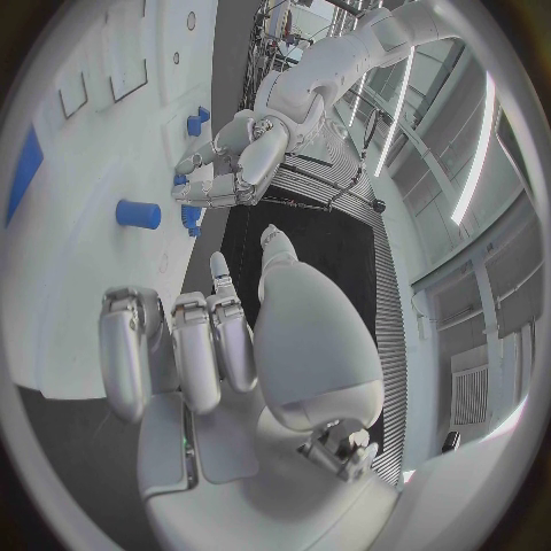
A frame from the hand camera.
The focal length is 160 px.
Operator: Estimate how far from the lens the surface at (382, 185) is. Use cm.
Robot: Roughly 207.1 cm.
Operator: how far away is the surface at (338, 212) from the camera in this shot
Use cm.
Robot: Roughly 132.0 cm.
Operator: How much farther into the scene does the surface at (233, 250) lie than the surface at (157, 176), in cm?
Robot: Roughly 85.3 cm.
